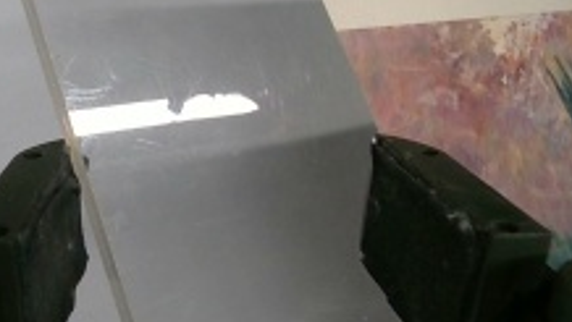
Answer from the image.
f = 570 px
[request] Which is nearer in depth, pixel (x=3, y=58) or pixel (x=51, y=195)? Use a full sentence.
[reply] Weighing pixel (x=3, y=58) against pixel (x=51, y=195) for camera distance, the nearer is pixel (x=51, y=195).
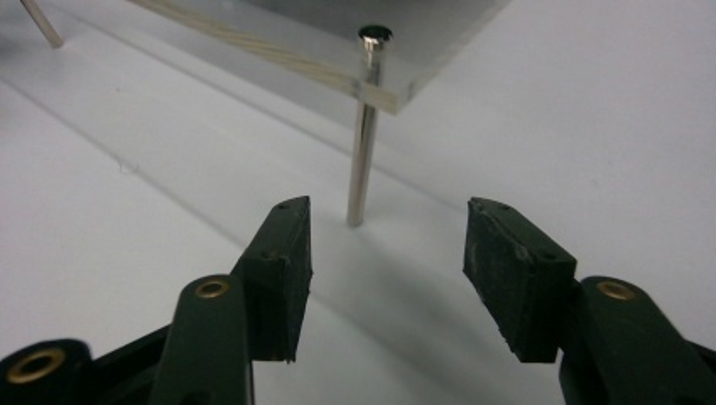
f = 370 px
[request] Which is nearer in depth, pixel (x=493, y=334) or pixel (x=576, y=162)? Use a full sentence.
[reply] Weighing pixel (x=493, y=334) against pixel (x=576, y=162) for camera distance, the nearer is pixel (x=493, y=334).
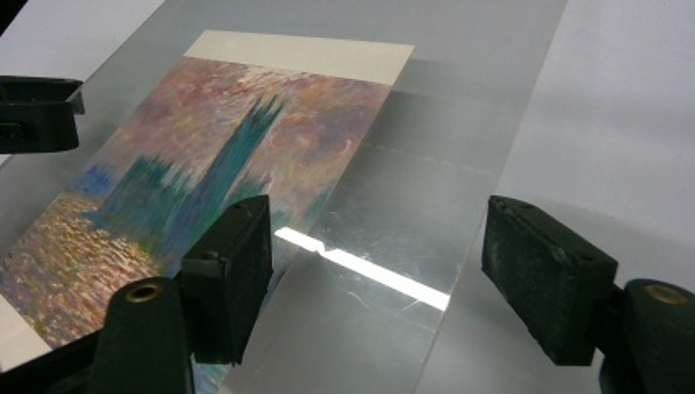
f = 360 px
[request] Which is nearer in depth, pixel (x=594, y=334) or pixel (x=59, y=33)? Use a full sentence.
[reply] Weighing pixel (x=594, y=334) against pixel (x=59, y=33) for camera distance, the nearer is pixel (x=594, y=334).
